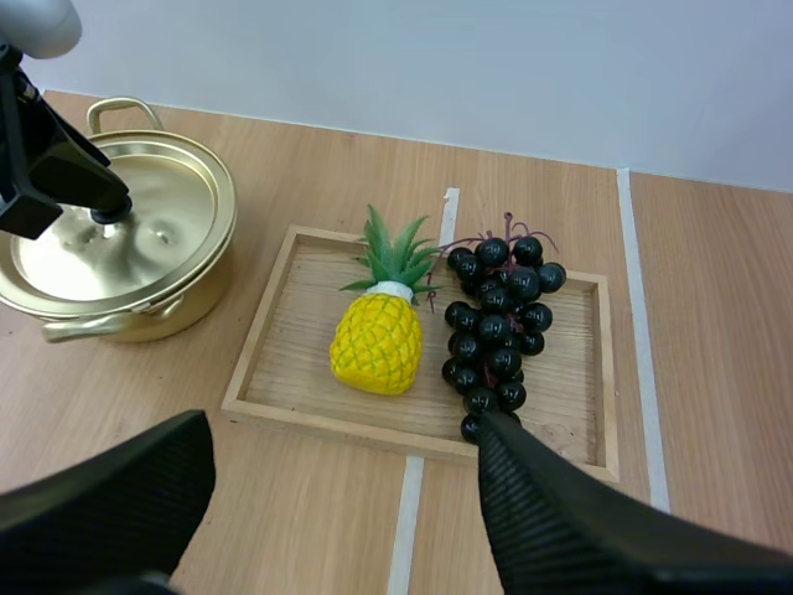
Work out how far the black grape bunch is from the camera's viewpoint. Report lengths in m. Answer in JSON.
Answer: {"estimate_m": 0.32}
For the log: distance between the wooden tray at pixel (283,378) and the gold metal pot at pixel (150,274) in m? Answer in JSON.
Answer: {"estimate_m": 0.11}
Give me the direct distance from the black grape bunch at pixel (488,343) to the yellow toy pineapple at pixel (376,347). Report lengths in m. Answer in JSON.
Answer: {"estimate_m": 0.08}
